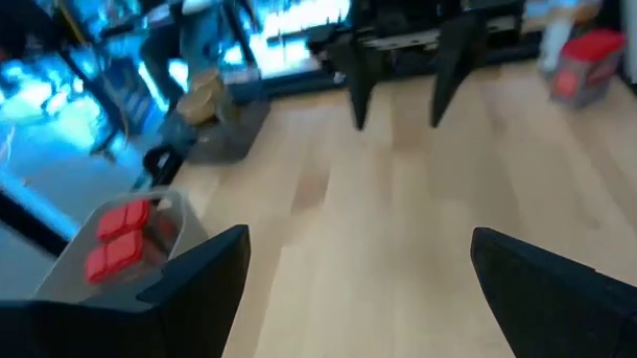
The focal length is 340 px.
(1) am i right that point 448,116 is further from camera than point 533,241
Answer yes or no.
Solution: Yes.
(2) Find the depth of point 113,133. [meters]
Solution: 2.819
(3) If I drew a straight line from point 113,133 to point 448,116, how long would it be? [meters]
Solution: 2.999
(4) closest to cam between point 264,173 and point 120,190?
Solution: point 264,173
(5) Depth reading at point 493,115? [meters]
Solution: 0.502
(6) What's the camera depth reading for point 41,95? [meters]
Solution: 3.374
